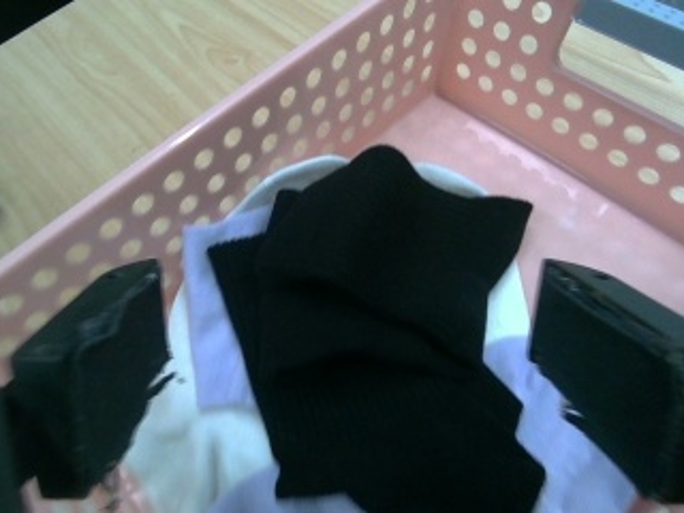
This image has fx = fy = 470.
(1) depth from camera for the pink basket near <601, 137>
A rough figure will do.
Solution: 22 cm
(2) Could you estimate how far point <182, 242> is from the camera? A rough figure will do.
Solution: 20 cm
(3) Compute the depth of the black sock near <390, 330> in camera coordinates. A rough figure will do.
Solution: 18 cm
